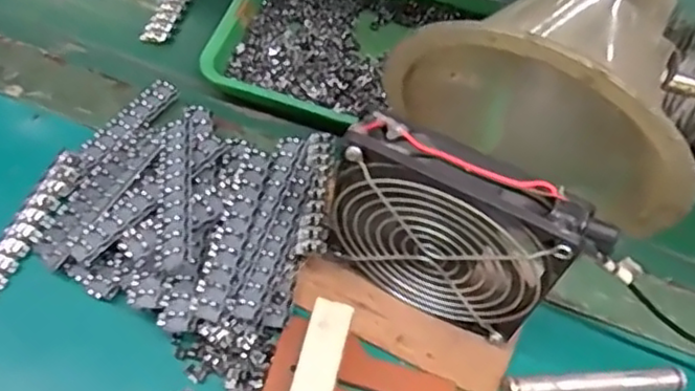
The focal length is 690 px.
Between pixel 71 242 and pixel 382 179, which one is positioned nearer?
pixel 382 179

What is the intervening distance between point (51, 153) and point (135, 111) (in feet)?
0.20

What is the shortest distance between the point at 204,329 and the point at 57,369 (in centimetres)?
8.3

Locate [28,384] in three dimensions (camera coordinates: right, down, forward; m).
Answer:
(-0.171, 0.101, 0.368)

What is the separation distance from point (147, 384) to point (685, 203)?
0.971 feet

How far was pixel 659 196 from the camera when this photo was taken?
370mm

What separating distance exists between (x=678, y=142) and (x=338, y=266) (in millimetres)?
198

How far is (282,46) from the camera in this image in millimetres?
511

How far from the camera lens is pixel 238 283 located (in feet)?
1.26

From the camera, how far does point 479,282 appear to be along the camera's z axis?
360 millimetres

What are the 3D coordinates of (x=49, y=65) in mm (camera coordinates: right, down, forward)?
(-213, -93, 489)

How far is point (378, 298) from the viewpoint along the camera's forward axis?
41.5 centimetres

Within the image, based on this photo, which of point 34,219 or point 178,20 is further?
point 178,20

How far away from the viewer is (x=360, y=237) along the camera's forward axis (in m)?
0.38

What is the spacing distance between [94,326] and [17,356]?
0.04m

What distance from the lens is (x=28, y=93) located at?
1.533 ft

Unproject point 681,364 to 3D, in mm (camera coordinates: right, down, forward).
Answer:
(196, 99, 409)

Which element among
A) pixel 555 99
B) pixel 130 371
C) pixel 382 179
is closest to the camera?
pixel 382 179

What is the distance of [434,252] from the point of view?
1.177 ft

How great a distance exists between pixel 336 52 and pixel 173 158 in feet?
0.54

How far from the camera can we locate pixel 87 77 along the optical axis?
48.9 centimetres

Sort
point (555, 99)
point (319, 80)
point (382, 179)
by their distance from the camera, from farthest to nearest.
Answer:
point (319, 80)
point (555, 99)
point (382, 179)
